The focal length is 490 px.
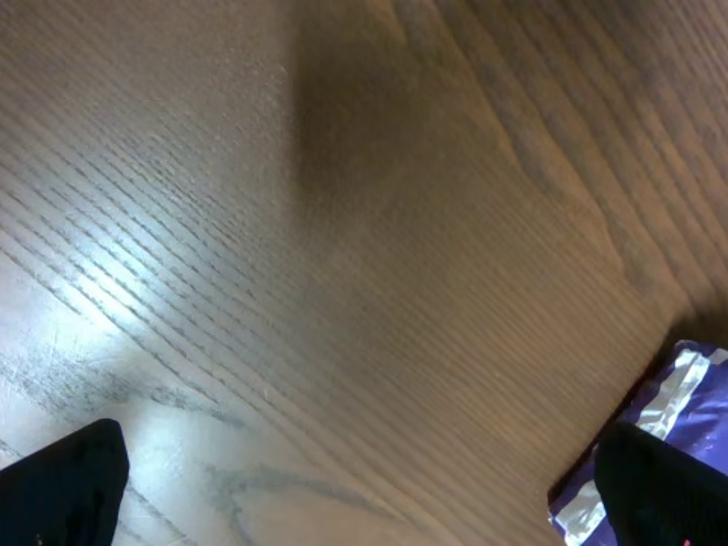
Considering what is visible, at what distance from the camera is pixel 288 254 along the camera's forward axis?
22.5 centimetres

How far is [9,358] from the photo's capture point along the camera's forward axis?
21.5 cm

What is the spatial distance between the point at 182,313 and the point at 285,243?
5.7 centimetres

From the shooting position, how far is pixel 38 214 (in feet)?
0.662

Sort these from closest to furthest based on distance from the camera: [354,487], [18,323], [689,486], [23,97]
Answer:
[689,486] < [23,97] < [18,323] < [354,487]

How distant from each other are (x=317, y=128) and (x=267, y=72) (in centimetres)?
3.0

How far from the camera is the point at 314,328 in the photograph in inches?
9.34

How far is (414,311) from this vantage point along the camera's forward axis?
244 mm

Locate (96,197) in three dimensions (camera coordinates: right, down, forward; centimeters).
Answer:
(-11.2, -3.1, 20.4)

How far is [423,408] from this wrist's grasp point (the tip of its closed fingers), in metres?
0.173

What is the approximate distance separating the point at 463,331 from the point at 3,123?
0.220 m

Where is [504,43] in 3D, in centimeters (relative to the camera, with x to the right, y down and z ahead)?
(6.2, -10.2, 21.7)

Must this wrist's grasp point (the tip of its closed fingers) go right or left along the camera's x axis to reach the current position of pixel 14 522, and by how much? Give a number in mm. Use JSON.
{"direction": "left", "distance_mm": 46}

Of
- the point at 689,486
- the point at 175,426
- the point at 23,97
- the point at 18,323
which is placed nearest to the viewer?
the point at 689,486

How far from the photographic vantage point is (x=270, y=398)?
9.58 inches

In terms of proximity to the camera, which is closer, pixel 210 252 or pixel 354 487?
pixel 210 252

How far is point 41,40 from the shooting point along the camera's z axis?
0.608 ft

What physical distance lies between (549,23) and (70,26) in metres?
0.198

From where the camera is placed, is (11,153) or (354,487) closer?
(11,153)

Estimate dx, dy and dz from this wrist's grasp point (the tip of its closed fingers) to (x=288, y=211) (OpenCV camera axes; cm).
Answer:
(-3.2, -6.1, 12.5)

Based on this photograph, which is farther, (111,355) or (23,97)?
(111,355)

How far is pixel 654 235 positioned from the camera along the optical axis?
0.844 feet

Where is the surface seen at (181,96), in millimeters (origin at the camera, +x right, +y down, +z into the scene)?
(-75, -72, 200)

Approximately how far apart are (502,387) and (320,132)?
163mm

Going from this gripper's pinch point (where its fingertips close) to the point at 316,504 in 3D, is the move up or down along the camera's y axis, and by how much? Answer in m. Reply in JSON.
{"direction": "down", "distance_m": 0.091}

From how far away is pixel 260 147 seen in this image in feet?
0.691
